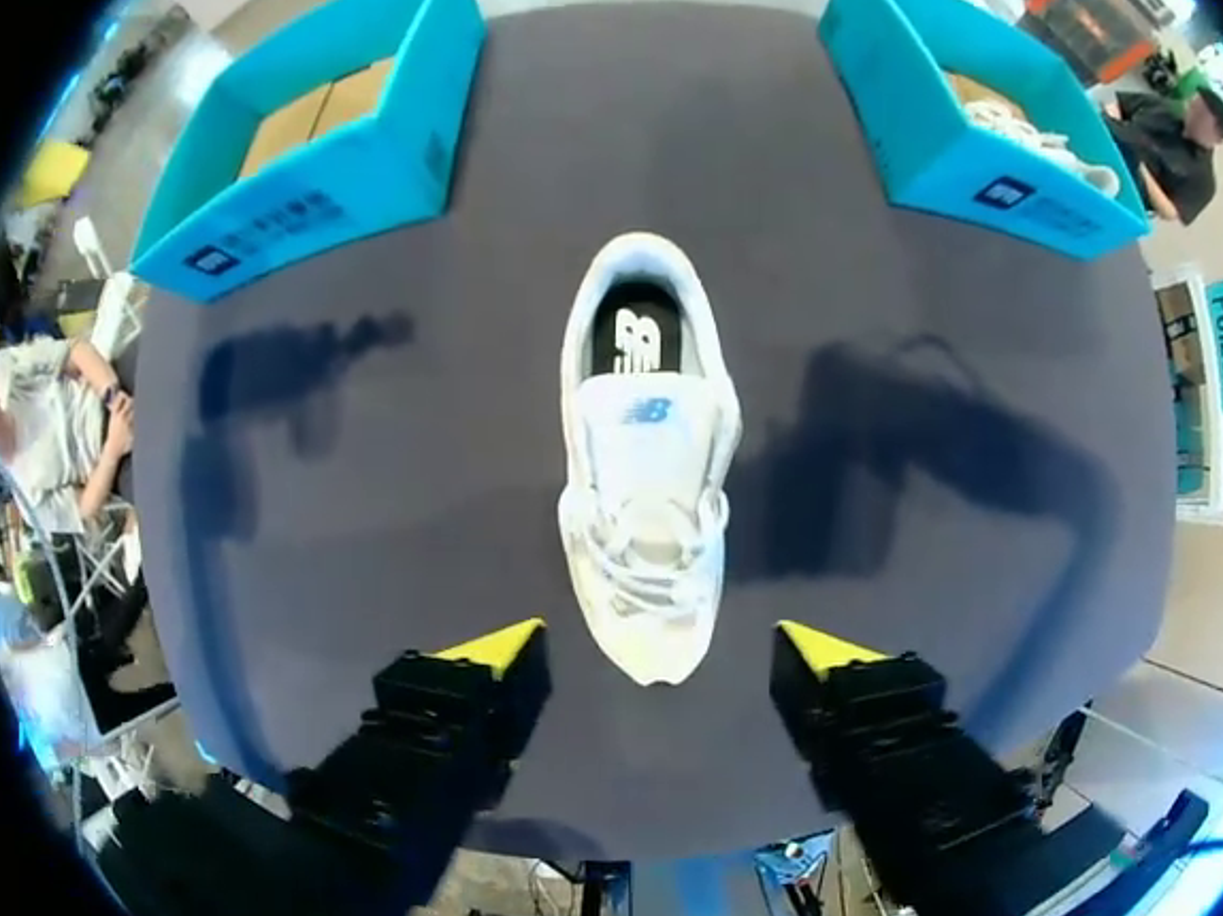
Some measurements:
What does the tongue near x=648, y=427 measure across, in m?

Just about 0.061 m.

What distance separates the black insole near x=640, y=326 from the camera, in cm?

Depth: 25.3 cm.

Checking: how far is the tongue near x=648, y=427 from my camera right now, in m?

Roughly 0.223 m from the viewpoint.

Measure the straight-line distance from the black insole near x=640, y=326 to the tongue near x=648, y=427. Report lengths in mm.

Approximately 68 mm.

